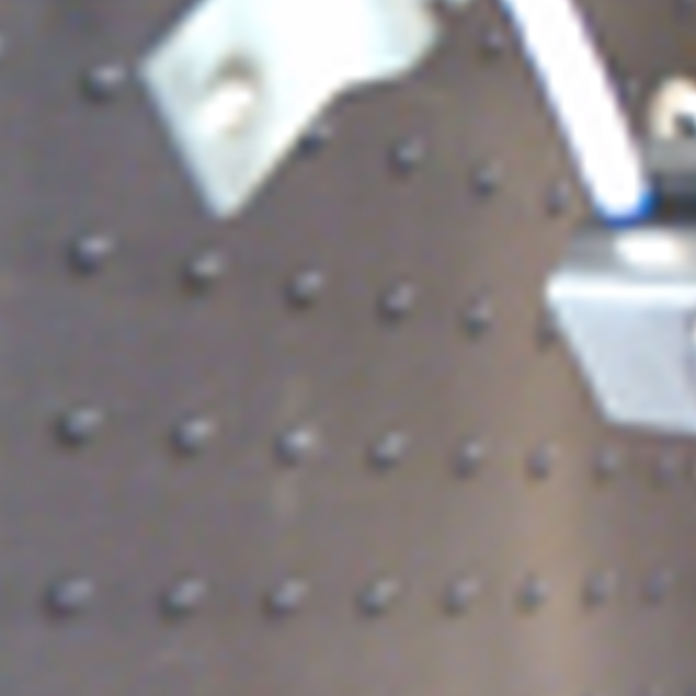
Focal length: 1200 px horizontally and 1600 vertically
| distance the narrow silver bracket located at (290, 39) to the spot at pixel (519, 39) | 68 millimeters |
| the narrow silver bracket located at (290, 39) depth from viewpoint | 238 millimeters |
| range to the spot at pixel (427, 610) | 268 millimeters |
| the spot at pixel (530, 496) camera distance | 287 millimeters |
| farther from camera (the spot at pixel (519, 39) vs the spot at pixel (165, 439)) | the spot at pixel (519, 39) |
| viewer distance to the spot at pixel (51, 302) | 213 millimeters |
